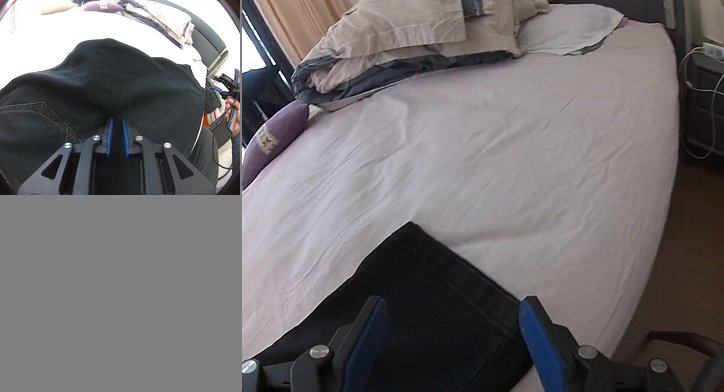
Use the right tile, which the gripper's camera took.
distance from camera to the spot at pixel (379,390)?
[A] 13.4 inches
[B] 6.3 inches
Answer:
[B]
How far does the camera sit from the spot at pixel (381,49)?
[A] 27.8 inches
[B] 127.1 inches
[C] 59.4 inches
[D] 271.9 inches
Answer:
[A]
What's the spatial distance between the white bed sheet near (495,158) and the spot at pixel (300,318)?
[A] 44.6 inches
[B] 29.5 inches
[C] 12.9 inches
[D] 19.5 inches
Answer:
[C]
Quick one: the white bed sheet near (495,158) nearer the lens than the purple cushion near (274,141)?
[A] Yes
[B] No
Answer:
[A]
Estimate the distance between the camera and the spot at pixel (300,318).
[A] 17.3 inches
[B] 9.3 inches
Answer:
[B]
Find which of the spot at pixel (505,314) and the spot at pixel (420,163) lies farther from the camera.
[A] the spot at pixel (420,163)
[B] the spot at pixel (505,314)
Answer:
[A]
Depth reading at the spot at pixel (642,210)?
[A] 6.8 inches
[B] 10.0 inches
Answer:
[B]
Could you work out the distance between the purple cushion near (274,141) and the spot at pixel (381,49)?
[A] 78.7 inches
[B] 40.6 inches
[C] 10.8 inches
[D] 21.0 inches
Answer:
[D]
